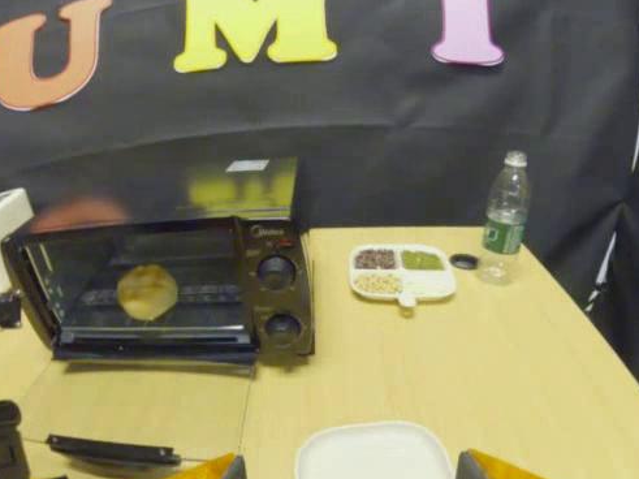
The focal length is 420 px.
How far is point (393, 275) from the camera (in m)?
0.61
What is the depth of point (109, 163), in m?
0.79
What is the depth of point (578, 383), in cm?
43.0
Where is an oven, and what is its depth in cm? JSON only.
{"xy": [277, 292], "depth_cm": 42.2}
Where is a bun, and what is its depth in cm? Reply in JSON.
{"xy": [147, 292], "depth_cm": 46.4}
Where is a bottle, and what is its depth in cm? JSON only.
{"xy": [505, 214], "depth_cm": 56.0}
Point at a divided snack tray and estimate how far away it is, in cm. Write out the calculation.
Position in the image: (402, 272)
Opposite edges: (349, 275), (454, 275)
Size in the image = 454 − 349 = 105 px
True size ≈ 15.9 cm
Distance from the camera = focal length × true size / size in the image = 420 × 15.9 / 105 = 63.6 cm
